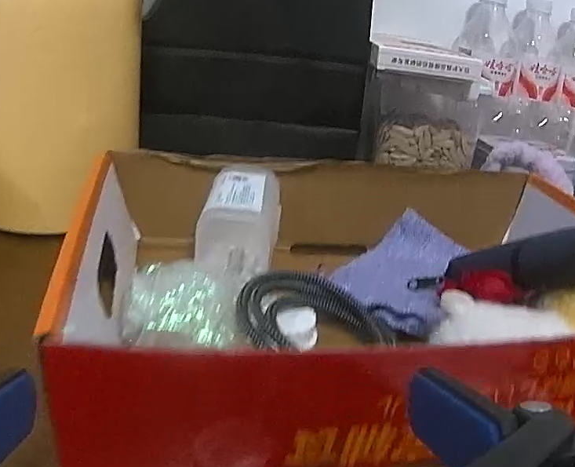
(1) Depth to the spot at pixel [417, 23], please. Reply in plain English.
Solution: 62.6 cm from the camera.
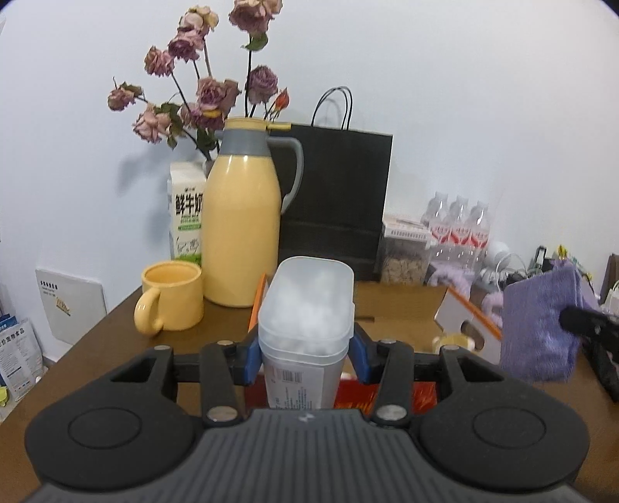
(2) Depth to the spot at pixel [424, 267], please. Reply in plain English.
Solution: 58.4 cm from the camera.
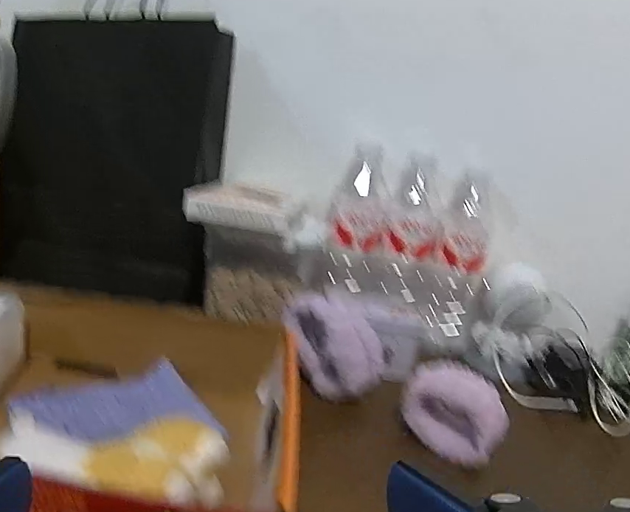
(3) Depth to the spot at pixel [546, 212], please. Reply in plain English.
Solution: 63.9 cm from the camera.
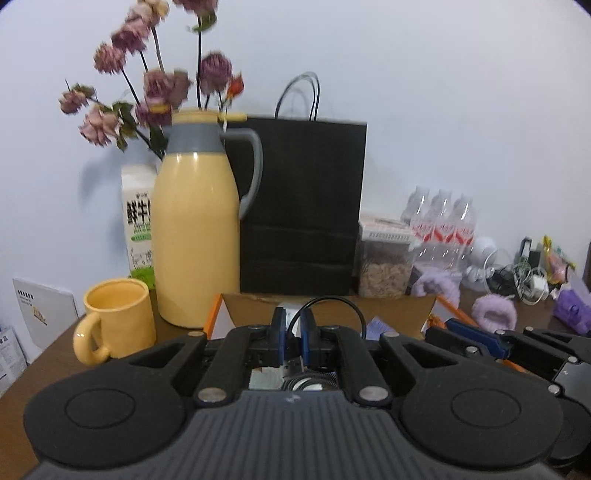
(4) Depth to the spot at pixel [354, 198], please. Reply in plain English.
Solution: 47.0 cm from the camera.
